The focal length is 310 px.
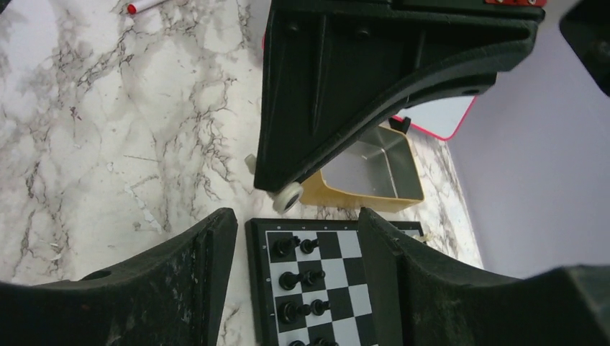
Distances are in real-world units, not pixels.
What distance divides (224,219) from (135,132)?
0.742 feet

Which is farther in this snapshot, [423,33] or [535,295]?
[423,33]

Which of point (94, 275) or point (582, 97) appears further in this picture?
point (582, 97)

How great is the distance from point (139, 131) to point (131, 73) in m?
0.070

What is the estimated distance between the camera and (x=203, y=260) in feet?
0.340

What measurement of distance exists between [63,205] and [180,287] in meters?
0.225

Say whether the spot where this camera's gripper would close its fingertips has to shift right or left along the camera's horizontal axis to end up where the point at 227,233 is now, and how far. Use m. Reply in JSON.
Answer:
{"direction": "left", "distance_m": 0.029}

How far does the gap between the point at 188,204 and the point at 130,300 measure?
0.253m

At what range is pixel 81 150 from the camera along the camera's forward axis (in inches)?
10.57

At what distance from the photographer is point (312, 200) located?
1.234 feet

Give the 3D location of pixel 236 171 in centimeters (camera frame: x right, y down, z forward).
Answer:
(-7.8, -0.3, 34.9)

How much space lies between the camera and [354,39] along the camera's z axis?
12.9 cm

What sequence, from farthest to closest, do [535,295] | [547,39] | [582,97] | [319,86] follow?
1. [547,39]
2. [582,97]
3. [319,86]
4. [535,295]

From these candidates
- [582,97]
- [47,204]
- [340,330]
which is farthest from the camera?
[582,97]

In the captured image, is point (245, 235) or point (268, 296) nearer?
point (268, 296)

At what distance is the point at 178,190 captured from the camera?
30.2 centimetres

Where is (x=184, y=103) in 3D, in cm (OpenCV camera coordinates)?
(-13.6, -7.9, 34.7)

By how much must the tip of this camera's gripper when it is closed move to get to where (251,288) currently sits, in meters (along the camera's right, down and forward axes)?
(-0.049, 0.092, 0.154)

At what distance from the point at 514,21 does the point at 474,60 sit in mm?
17

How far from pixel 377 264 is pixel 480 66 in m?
0.083

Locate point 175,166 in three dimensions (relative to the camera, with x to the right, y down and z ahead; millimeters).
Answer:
(-131, -8, 311)

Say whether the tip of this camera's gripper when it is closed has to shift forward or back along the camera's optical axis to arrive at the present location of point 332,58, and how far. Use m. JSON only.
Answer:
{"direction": "back", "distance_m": 0.018}

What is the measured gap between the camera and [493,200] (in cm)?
59.0

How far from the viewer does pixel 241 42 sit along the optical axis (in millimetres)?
441

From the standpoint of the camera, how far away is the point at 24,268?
218 mm

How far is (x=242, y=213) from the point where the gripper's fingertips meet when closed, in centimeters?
19.5

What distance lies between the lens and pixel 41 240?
22.9 cm
